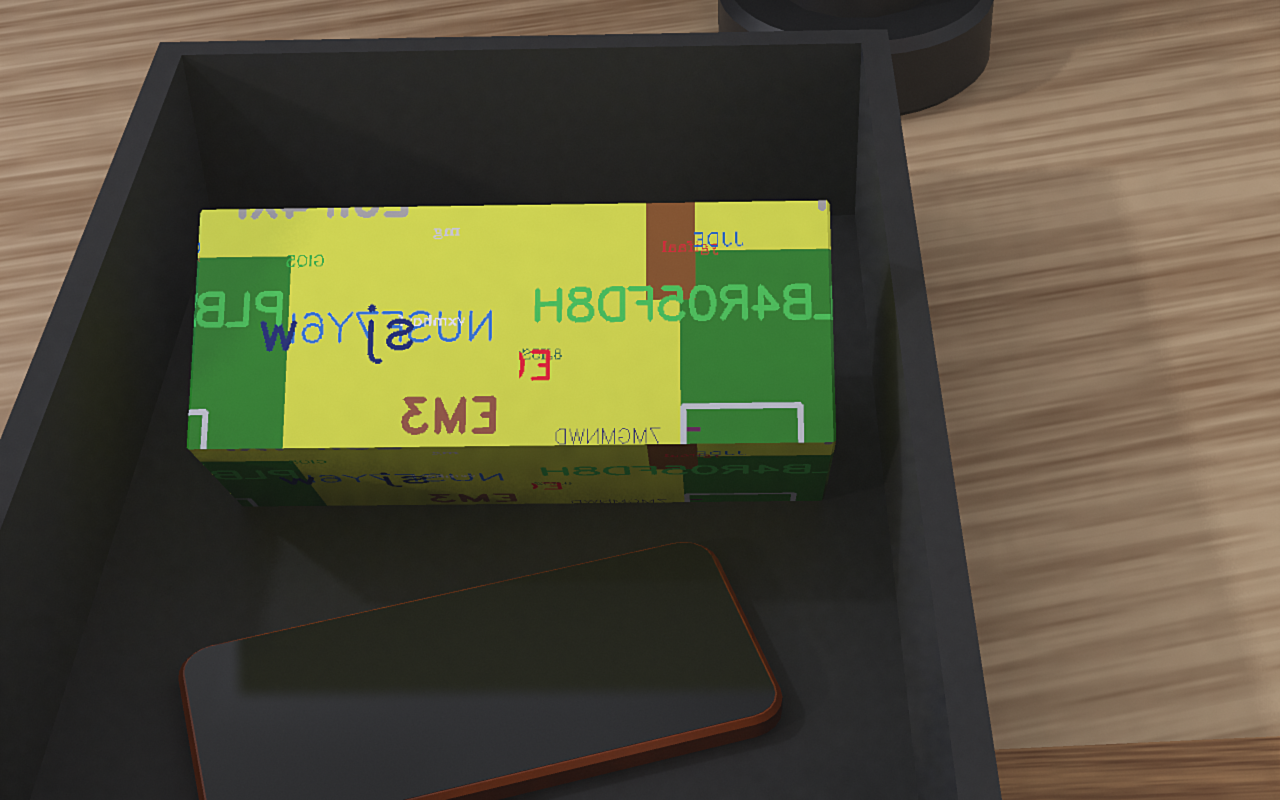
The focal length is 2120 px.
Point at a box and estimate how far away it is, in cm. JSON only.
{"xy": [515, 354], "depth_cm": 60.6}
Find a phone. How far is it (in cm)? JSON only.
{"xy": [485, 687], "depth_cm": 59.4}
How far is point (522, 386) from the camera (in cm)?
60.4
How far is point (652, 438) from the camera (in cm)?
59.8
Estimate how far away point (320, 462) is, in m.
0.617
